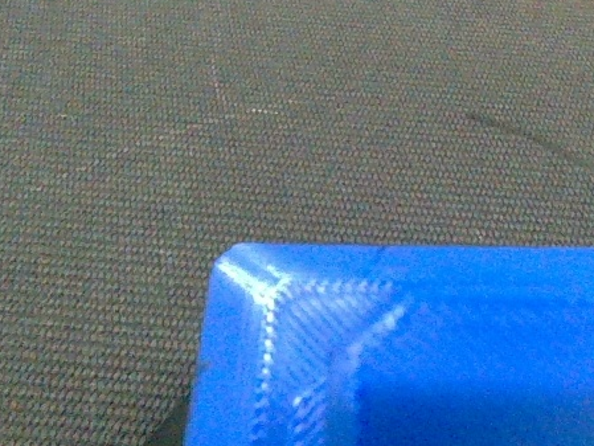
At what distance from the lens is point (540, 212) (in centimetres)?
13.3

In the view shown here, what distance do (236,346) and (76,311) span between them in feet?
0.241

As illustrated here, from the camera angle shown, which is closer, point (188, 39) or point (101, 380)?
point (101, 380)

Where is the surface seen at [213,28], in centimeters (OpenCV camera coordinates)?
(-2.7, -6.5, 17.9)

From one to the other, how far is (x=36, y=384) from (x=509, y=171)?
12.4 centimetres

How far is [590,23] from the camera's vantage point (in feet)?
0.578

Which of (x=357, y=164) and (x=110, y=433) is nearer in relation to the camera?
(x=110, y=433)

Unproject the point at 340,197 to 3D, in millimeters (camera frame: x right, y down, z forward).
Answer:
(12, -7, 139)

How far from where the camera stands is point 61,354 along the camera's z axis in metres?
0.121

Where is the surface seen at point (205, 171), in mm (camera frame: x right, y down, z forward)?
(-24, -14, 146)

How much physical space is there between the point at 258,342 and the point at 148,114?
0.113 meters

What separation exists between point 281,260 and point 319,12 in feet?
0.452

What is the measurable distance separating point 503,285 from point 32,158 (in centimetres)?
13.4

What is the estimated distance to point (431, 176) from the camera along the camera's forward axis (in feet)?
0.465

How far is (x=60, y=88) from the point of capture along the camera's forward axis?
16.6 cm

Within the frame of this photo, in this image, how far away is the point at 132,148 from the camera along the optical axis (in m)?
0.152

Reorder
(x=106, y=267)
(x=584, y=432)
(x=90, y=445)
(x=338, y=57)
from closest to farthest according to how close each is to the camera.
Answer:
(x=584, y=432)
(x=90, y=445)
(x=106, y=267)
(x=338, y=57)

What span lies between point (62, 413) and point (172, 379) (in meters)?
0.022

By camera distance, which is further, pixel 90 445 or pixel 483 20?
pixel 483 20

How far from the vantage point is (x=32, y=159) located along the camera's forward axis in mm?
151

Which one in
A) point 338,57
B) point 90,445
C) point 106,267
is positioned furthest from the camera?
point 338,57

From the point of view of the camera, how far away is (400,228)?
13.3cm

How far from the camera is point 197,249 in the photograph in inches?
5.24
